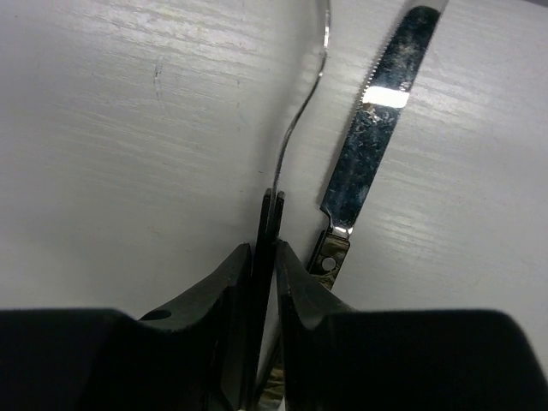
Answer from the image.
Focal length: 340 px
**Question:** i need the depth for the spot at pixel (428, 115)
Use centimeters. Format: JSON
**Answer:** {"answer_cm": 13.8}

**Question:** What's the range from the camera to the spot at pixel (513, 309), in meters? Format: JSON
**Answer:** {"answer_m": 0.169}

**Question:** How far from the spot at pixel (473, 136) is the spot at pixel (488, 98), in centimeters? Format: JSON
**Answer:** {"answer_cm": 1.6}

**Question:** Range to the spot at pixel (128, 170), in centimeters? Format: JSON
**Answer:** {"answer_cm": 13.9}

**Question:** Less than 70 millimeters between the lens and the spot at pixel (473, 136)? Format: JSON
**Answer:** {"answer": false}

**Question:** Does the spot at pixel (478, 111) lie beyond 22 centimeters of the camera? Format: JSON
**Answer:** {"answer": false}

